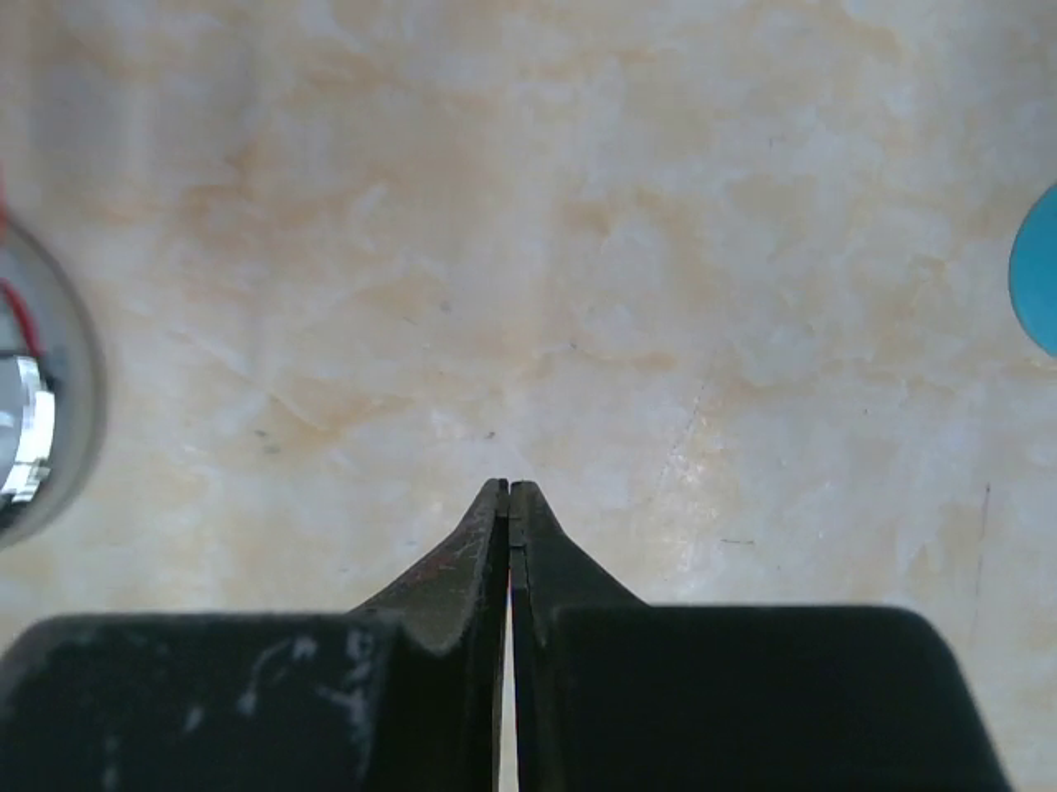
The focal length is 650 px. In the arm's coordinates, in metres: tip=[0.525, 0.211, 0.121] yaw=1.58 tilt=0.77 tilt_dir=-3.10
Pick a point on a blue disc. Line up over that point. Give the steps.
Blue disc: pixel (1033, 263)
Going straight down, the gripper lands at: (523, 428)
Gap right in the image ≈ 0.185 m
Gap up in the image ≈ 0.063 m
Image right, in the arm's axes = (cos(yaw), sin(yaw)) = (cos(1.58), sin(1.58)) = (-0.009, 1.000)
Image up, in the arm's axes = (-sin(yaw), cos(yaw)) = (-1.000, -0.009)
Move = gap right · image right + gap up · image up = 0.185 · (-0.009, 1.000) + 0.063 · (-1.000, -0.009) = (-0.065, 0.184) m
New position = tip + move = (0.525, 0.211) + (-0.065, 0.184) = (0.460, 0.395) m
Length of the move = √((-0.065)² + 0.184²) = 0.195 m
Lined up to begin with (within 0.02 m)? 0.195 ≥ 0.02, so no
